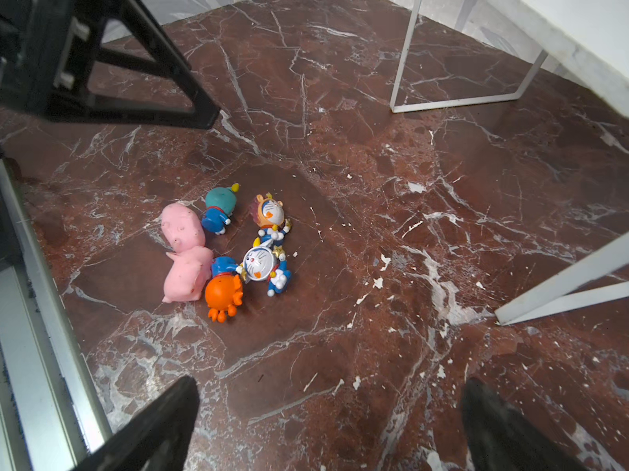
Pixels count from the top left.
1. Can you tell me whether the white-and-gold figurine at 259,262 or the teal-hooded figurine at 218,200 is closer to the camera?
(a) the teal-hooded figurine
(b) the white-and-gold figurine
(b)
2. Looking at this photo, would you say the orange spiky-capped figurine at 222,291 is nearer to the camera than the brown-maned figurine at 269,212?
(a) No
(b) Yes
(b)
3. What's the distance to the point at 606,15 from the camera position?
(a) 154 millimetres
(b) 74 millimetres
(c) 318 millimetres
(a)
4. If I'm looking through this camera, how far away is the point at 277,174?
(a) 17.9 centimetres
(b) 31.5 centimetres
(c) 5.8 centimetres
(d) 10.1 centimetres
(b)
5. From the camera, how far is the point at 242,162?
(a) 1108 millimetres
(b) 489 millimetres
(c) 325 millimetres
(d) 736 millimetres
(c)
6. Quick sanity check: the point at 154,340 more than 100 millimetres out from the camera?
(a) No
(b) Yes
(b)
